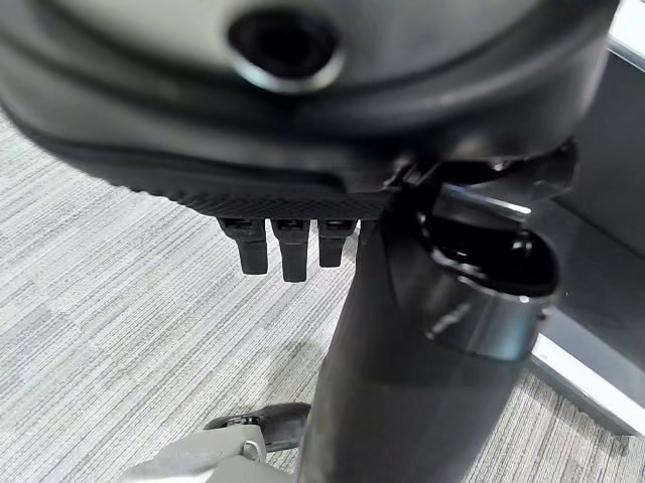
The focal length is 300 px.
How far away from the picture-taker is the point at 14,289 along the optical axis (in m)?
0.535

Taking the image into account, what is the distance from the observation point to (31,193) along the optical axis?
1.992ft

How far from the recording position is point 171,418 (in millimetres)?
505

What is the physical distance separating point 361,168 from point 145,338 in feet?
2.024

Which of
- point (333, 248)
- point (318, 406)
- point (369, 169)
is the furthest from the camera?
point (333, 248)

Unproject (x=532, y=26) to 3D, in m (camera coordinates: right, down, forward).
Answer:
(0.028, -0.032, 0.043)

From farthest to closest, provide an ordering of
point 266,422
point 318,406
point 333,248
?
point 266,422
point 333,248
point 318,406

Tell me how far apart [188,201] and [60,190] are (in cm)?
76.8

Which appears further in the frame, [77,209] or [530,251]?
[77,209]

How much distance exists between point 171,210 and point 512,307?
0.701 metres

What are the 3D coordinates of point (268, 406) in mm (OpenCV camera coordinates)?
(-116, 259, 518)

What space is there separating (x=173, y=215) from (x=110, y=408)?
36.0 centimetres

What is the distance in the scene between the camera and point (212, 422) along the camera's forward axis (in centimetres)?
51.4

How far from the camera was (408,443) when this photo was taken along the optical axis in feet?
0.217

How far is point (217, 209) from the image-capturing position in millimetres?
82

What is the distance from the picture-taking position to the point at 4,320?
0.514m

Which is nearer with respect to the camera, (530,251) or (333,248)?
(530,251)

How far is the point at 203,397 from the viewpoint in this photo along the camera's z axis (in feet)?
1.721

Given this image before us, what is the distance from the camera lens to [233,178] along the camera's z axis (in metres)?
0.062

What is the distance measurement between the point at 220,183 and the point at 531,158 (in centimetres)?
6.4

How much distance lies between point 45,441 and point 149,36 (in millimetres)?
692

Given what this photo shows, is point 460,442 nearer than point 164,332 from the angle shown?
Yes

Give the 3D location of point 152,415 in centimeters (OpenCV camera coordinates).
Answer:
(-30.4, 26.7, 50.3)
